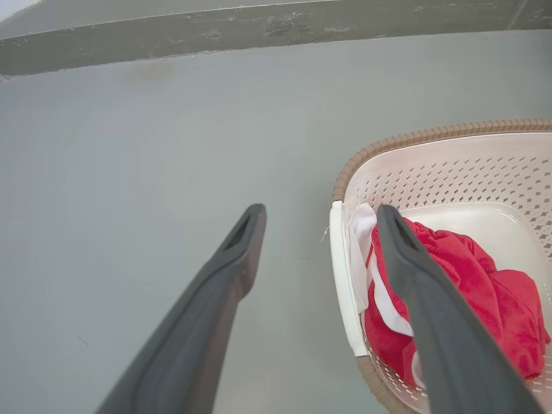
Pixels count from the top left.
> Which is farther away in this picture, the laundry basket near (490, 172) or the spot at pixel (454, 83)? Return JSON.
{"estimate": "spot at pixel (454, 83)"}
> Measure the laundry basket near (490, 172) to the spot at pixel (49, 180), straight line. [inches] Return JSON.
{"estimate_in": 24.3}
> Which is closest to the camera between the spot at pixel (410, 241) and the spot at pixel (49, 180)? Return JSON.
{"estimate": "spot at pixel (410, 241)"}
> What depth would a depth sensor at the camera report for the spot at pixel (477, 237) in inches? Return JSON.
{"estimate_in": 12.5}
> what depth is the spot at pixel (31, 87) at
[inches] Return JSON.
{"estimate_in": 22.3}
> What's the camera depth reading for the spot at pixel (149, 154) in inches? Return JSON.
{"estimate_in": 18.1}
